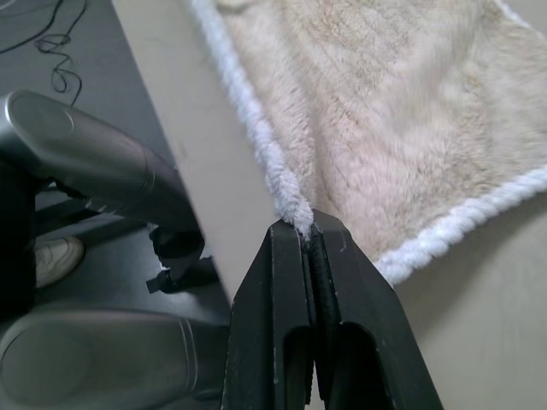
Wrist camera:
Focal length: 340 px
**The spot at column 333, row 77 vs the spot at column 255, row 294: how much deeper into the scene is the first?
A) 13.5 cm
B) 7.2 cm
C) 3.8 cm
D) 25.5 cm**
B

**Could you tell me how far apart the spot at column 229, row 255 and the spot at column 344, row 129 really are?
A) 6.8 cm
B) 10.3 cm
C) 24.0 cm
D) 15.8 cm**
A

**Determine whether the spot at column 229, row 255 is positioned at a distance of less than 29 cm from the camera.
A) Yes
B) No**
A

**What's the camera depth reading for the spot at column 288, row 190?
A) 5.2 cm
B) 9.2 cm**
B

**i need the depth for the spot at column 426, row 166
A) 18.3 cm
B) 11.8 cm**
B

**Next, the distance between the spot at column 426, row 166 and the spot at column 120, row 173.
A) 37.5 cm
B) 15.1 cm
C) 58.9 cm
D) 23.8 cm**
A

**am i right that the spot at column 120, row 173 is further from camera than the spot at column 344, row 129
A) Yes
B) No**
A

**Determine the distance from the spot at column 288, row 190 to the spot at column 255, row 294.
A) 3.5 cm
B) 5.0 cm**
A

